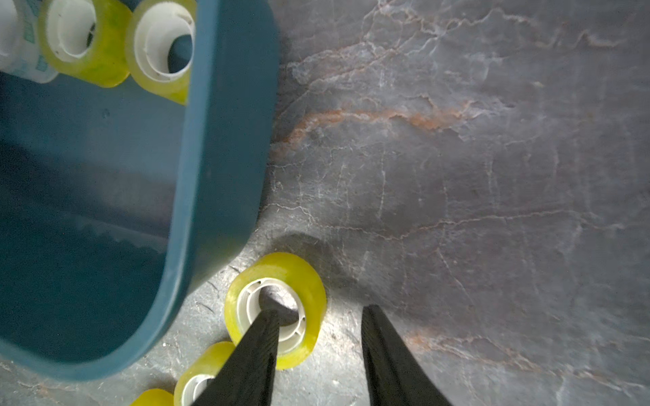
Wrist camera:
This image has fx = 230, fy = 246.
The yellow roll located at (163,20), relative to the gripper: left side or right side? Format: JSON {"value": "left"}
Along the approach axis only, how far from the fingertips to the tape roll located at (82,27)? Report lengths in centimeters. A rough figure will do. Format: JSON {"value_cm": 9}
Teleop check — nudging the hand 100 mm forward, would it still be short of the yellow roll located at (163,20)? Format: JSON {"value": false}
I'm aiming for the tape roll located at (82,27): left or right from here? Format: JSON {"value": "left"}
